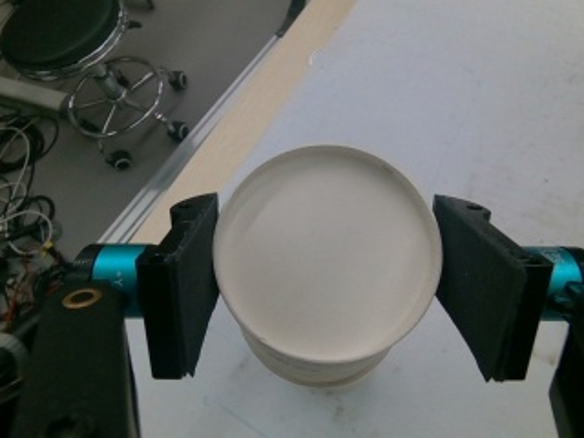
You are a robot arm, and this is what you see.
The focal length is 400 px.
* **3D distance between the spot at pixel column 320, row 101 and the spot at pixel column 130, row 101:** 102 cm
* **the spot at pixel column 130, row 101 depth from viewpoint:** 130 cm
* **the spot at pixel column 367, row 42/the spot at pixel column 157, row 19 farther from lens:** the spot at pixel column 157, row 19
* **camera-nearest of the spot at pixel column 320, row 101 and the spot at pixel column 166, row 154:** the spot at pixel column 320, row 101
